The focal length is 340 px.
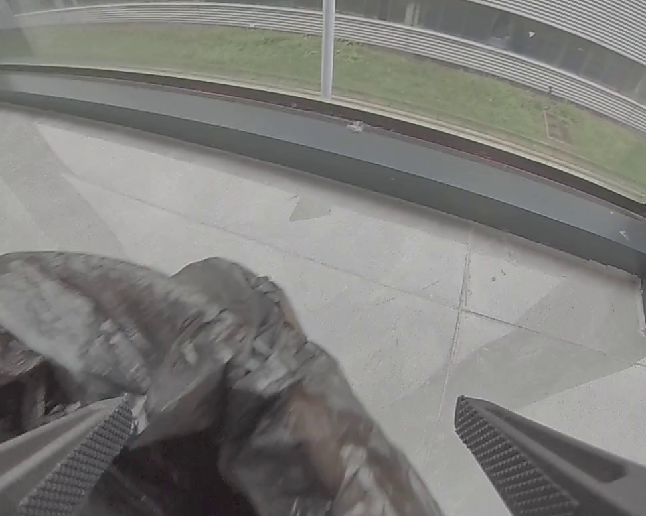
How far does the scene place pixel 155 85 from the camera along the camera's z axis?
473 millimetres

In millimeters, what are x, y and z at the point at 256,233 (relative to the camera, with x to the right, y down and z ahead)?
(-77, -28, 394)

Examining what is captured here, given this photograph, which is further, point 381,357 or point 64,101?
point 64,101

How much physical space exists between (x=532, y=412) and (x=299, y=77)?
47.6 cm

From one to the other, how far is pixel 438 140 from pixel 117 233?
0.420 metres

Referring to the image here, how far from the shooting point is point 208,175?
43.6 cm

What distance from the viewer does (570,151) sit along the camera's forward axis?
37.2 centimetres

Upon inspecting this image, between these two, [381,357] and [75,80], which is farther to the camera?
[75,80]

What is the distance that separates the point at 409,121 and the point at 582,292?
0.302 meters

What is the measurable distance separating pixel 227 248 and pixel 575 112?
1.421 feet

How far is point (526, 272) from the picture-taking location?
1.256ft

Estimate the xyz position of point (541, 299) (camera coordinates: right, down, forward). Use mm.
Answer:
(252, 50, 367)

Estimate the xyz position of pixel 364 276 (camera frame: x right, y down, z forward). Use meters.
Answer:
(0.045, 0.021, 0.373)

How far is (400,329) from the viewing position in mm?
347

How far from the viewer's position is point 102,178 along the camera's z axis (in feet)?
1.416

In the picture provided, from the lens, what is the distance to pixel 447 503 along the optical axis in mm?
268

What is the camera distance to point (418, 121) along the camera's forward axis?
0.421m

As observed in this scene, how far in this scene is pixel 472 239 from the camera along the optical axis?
402mm

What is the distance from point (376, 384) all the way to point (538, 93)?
358mm

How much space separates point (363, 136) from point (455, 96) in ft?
0.403
